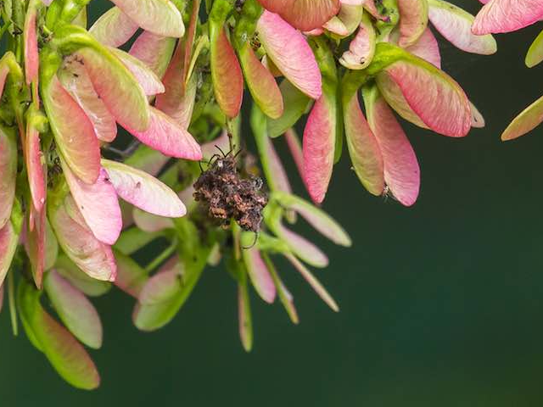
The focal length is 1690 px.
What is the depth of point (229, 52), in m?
0.389
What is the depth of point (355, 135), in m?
0.403
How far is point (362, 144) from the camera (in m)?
0.403
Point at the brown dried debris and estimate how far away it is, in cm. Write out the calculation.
Location: (231, 195)
Endpoints: (205, 170), (260, 225)
Apparent span = sqrt((260 - 205)^2 + (225 - 170)^2) = 78 px
Real span ≈ 1.9 cm
Depth = focal length * real span / apparent span = 1690 * 1.9 / 78 = 41.2 cm
